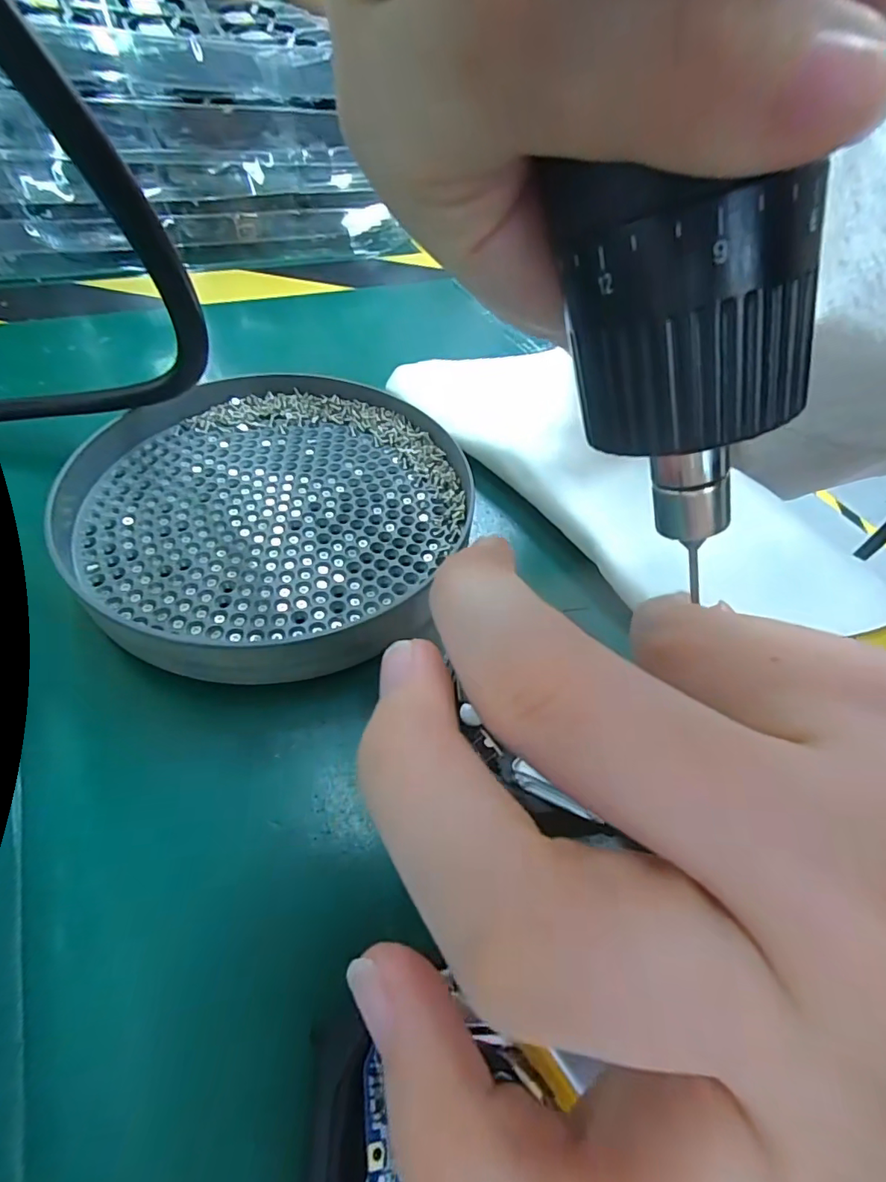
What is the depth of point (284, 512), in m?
0.148
